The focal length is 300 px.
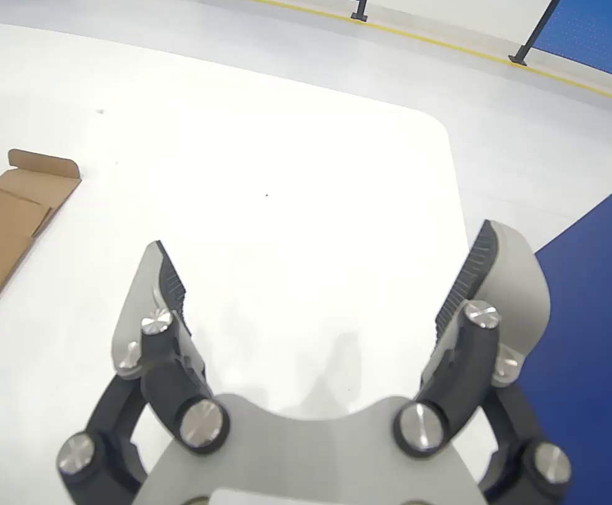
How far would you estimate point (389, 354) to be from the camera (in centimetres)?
25.6

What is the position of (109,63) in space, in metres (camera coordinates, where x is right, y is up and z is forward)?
(-0.306, 0.294, 0.418)

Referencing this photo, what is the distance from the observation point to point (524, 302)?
0.075 metres

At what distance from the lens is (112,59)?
0.424m

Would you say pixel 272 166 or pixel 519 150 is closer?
pixel 272 166

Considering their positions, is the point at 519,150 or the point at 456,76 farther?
the point at 456,76

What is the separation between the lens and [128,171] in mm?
317

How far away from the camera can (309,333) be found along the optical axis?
0.839 feet

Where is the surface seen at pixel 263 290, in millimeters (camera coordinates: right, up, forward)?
(-35, -33, 270)

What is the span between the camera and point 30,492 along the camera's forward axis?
17.6 cm

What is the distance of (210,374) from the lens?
0.229 meters

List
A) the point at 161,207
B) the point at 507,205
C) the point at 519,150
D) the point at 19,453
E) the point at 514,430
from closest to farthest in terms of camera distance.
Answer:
the point at 514,430 < the point at 19,453 < the point at 161,207 < the point at 507,205 < the point at 519,150

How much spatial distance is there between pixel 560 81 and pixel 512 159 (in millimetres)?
1576

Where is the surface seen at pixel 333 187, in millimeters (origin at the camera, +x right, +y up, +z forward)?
(37, 79, 349)

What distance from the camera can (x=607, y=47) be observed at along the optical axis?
2138mm

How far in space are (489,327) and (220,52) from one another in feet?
7.805

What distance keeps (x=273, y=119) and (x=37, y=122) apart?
0.302 meters

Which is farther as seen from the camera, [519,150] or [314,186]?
[519,150]

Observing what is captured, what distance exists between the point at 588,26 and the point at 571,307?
327.8 centimetres

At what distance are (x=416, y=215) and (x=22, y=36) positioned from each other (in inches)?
27.39

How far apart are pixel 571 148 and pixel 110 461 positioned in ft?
8.729

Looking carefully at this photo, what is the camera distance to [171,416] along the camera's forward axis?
0.069 m

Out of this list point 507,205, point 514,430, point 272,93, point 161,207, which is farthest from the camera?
point 507,205
